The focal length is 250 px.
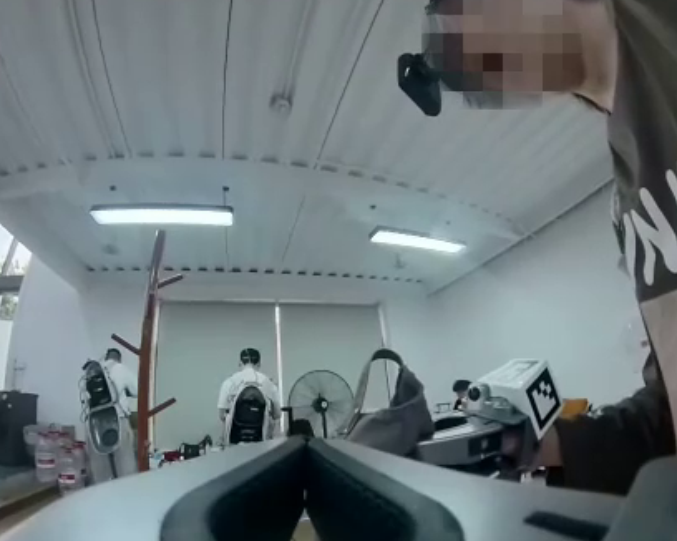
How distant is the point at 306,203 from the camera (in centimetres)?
245.8

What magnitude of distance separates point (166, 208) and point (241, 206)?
0.767 meters

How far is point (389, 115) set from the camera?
174.1 cm

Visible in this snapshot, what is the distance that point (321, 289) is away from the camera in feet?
12.970

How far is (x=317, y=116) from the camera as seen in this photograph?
1.679 m

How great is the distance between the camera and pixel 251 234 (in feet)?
9.056

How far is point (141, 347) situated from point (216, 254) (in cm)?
266.3

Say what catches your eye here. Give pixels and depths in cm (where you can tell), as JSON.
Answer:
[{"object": "stand", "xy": [151, 346]}, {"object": "tote bag", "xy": [405, 419], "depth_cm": 20.8}]

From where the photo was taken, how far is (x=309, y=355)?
3.551m

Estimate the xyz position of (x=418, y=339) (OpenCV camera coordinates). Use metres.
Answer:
(1.420, 1.158, 4.205)

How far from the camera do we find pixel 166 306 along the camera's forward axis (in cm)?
306.8

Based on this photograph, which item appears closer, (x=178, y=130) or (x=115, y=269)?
(x=178, y=130)

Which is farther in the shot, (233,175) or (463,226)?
(463,226)

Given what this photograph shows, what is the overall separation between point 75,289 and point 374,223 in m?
4.179

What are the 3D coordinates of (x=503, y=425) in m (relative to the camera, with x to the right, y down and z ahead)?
(0.179, 0.151, 0.210)

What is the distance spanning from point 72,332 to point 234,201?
296.8 centimetres

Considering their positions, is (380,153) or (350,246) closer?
(380,153)

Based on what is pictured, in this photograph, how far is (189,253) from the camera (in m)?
2.829
